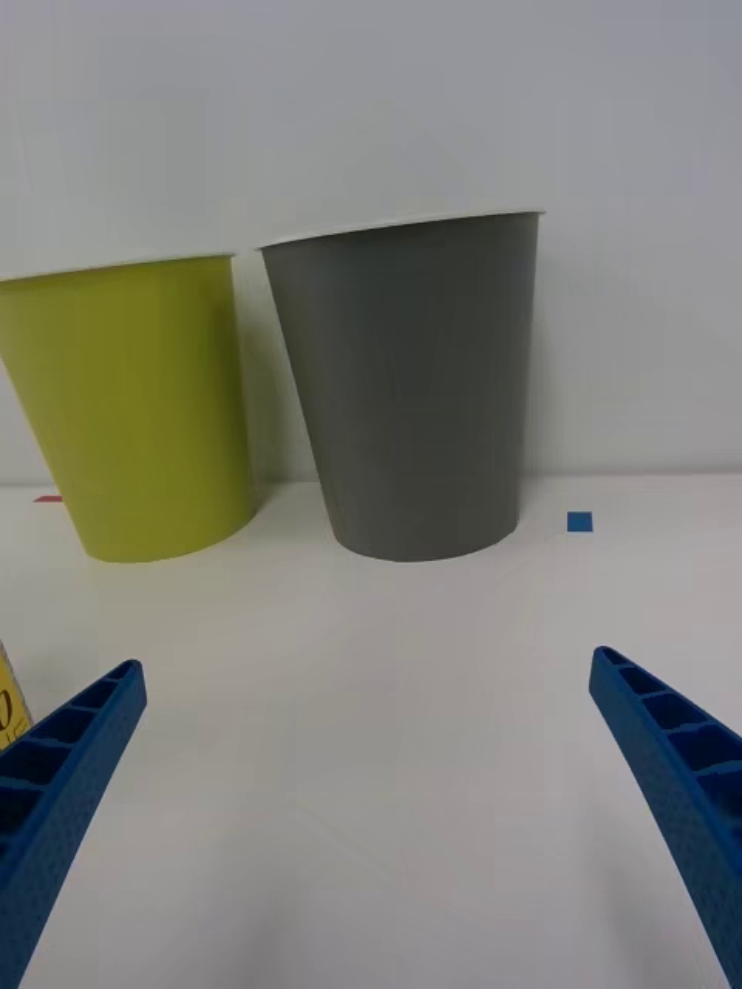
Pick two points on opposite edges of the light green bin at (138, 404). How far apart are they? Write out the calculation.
Physical size ≈ 22.5 cm
Edges: (111, 267), (140, 559)
Size in pixels = √((140 − 111)² + (559 − 267)²) = 293 px
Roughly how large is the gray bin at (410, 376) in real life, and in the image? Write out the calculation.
Physical size ≈ 22.3 cm
Edges: (399, 226), (438, 559)
Size in pixels = √((438 − 399)² + (559 − 226)²) = 335 px
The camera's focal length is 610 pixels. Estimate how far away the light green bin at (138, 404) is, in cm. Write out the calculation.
Distance = focal length × physical size / size in pixels = 610 × 22.5 / 293 = 46.8 cm
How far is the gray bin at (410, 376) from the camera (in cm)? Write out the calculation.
Distance = focal length × physical size / size in pixels = 610 × 22.3 / 335 = 40.6 cm
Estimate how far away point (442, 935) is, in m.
0.20
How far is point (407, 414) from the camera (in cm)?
39.6
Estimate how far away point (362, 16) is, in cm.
46.5
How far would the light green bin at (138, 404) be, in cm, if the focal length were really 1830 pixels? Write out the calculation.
Distance = focal length × physical size / size in pixels = 1830 × 22.5 / 293 = 140.5 cm
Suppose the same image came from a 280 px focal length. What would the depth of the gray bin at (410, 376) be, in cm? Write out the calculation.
Distance = focal length × physical size / size in pixels = 280 × 22.3 / 335 = 18.6 cm
